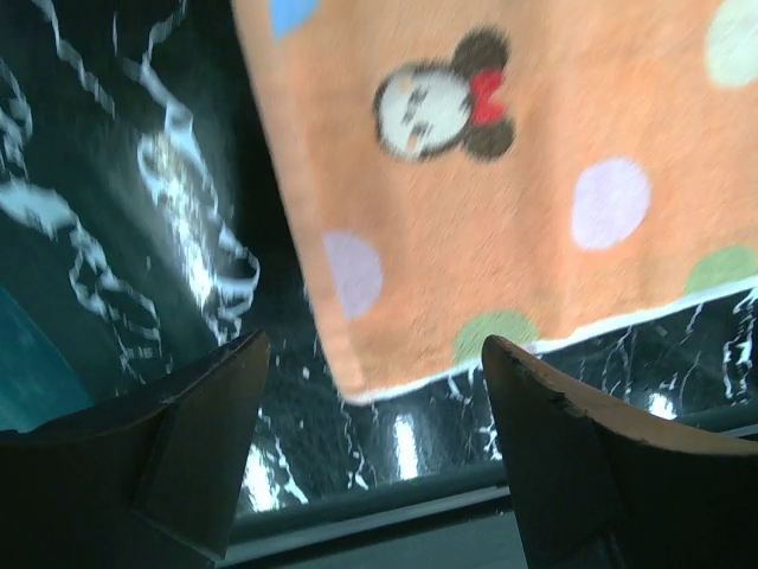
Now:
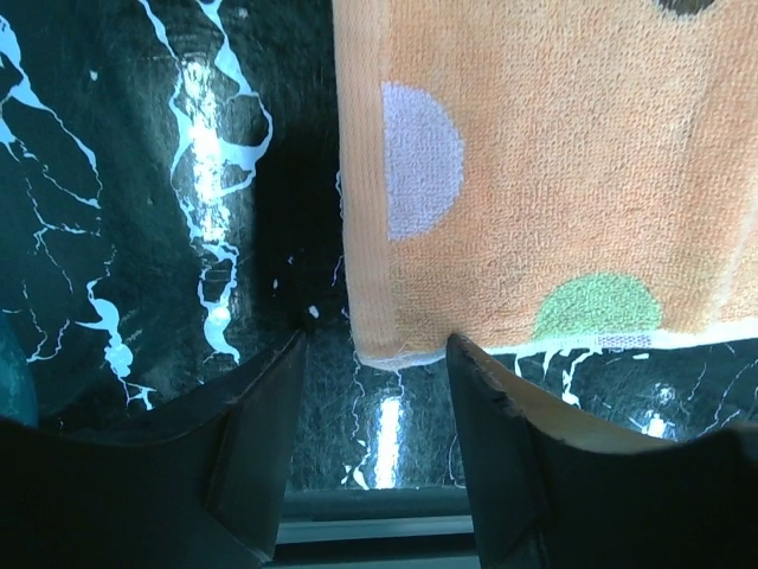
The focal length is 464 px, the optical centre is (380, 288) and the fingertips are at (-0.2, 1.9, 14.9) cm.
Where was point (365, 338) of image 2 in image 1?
[342, 384]
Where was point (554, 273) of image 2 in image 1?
[457, 319]
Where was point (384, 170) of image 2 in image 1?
[332, 281]
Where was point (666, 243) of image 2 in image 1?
[524, 286]
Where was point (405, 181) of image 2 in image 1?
[347, 285]
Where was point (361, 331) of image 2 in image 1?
[338, 380]
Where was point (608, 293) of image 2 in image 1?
[497, 323]
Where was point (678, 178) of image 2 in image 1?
[519, 247]
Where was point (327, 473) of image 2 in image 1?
[336, 481]
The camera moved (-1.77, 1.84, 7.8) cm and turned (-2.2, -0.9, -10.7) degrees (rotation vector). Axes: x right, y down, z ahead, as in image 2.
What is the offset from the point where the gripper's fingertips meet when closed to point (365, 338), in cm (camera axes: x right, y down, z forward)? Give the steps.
In image 1: (342, 384)
Lens distortion: small
Without the rotation = (342, 384) rotated by (2.2, 0.9, 10.7) degrees = (334, 358)
Parallax in x = 334 − 365 = -31 px
Pixels from centre = 334 − 380 = -46 px
Depth = (focal length × move right − pixels from centre × move ahead) / parallax = (464 × (-1.77) − (-46) × 7.8) / (-31) = (-821.28 − (-358.8)) / (-31) = -462.48 / (-31) = 14.9 cm
Right of the camera = (x − centre x) × depth / focal length = (365 − 380) × 14.9 / 464 = -0.5 cm
Down from the camera = (y − centre y) × depth / focal length = (338 − 288) × 14.9 / 464 = 1.6 cm
From the fingertips = (right, down, depth) − fingertips = (-0.5, 1.6, 14.9) − (-0.2, 1.9, 14.9) = (-0.3, -0.3, 0.0) cm
Between the fingers? yes
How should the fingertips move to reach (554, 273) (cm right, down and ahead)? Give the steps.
In image 1: (457, 319)
Lens distortion: small
Without the rotation = (457, 319) rotated by (2.2, 0.9, 10.7) degrees = (459, 316)
Parallax in x = 459 − 554 = -95 px
Pixels from centre = 459 − 380 = 79 px
Depth = (focal length × move right − pixels from centre × move ahead) / parallax = (464 × (-1.77) − 79 × 7.8) / (-95) = (-821.28 − 616.2) / (-95) = -1437.48 / (-95) = 15.1 cm
Right of the camera = (x − centre x) × depth / focal length = (554 − 380) × 15.1 / 464 = 5.7 cm
Down from the camera = (y − centre y) × depth / focal length = (273 − 288) × 15.1 / 464 = -0.5 cm
From the fingertips = (right, down, depth) − fingertips = (5.7, -0.5, 15.1) − (-0.2, 1.9, 14.9) = (5.9, -2.4, 0.2) cm
Between the fingers? no
